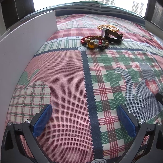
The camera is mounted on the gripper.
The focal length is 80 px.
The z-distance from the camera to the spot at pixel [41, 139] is 76 mm.
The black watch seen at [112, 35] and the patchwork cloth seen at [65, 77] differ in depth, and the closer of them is the patchwork cloth.
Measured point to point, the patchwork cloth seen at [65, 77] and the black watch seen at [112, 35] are 236 mm apart.
